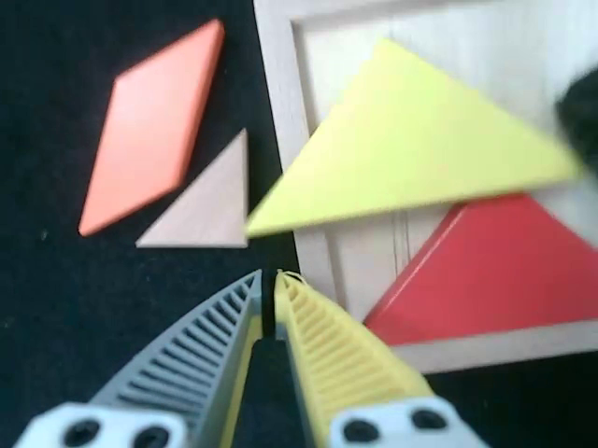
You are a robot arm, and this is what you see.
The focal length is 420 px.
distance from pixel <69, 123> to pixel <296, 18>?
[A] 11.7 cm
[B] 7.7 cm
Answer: B
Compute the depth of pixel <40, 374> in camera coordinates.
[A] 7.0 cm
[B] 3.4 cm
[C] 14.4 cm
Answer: C
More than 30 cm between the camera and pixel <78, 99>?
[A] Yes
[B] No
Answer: B
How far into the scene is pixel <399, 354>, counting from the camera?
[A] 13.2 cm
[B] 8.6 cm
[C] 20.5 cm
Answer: A
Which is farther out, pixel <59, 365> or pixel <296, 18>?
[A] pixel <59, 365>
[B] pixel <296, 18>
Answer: A
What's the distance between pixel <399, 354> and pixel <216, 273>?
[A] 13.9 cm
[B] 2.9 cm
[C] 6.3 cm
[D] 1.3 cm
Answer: C
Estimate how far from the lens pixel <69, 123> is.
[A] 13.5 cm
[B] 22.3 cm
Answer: A
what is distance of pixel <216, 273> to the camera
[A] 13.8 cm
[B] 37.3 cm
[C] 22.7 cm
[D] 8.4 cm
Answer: A
